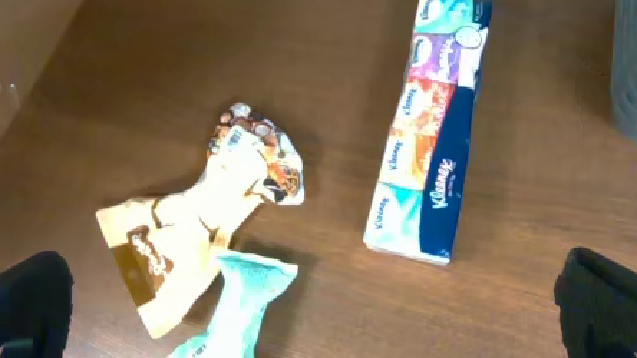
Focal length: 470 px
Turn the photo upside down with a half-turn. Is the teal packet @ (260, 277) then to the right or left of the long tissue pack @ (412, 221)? right
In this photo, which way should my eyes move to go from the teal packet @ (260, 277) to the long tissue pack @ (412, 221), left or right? right
